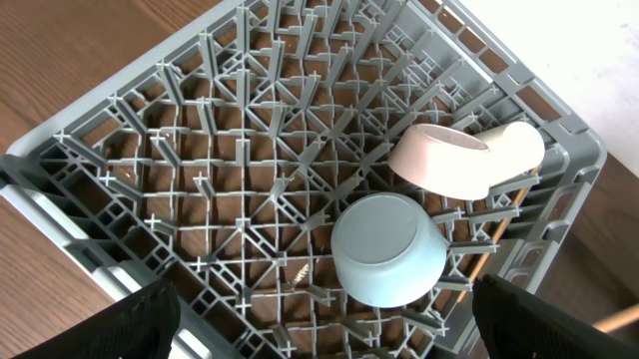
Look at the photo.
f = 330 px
depth to the surface at <508, 72>: 42.4 centimetres
depth reading for the surface at <339, 45>: 46.0 centimetres
straight-line distance the surface at <164, 203> to the surface at <508, 72>: 46.1 centimetres
